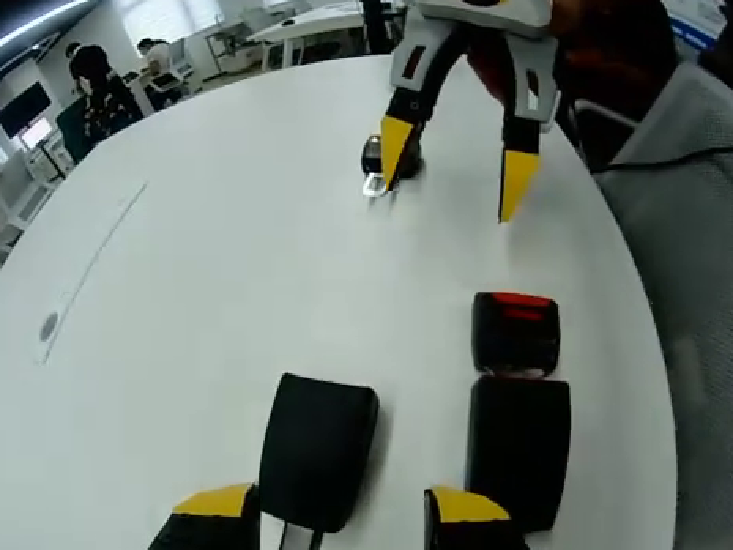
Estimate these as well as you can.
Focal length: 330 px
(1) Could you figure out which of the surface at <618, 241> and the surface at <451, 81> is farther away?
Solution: the surface at <451, 81>
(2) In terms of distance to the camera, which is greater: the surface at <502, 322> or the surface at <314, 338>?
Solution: the surface at <314, 338>
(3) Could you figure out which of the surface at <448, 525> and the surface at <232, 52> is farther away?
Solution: the surface at <232, 52>
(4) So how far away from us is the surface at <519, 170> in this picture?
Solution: about 18.2 cm
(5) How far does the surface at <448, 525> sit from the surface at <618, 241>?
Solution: about 26.9 cm
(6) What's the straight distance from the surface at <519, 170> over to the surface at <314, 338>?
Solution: about 16.7 cm
